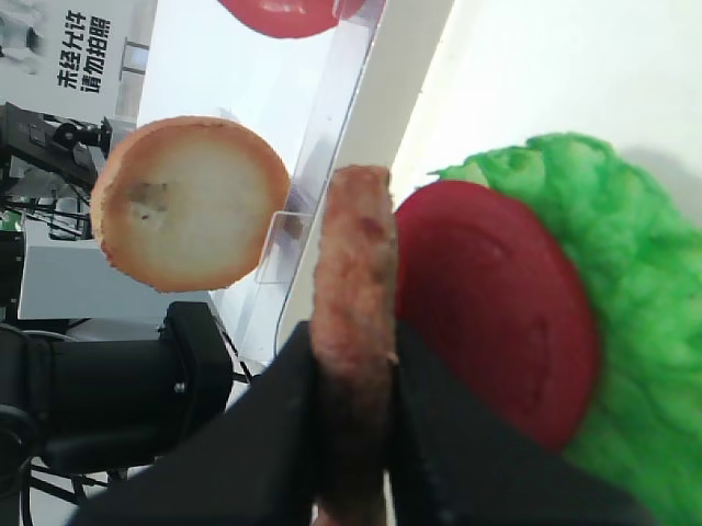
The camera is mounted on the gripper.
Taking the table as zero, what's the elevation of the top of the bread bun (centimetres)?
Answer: 9.8
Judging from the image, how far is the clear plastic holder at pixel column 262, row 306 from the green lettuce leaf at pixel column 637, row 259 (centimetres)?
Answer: 24.9
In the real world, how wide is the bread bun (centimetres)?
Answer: 8.4
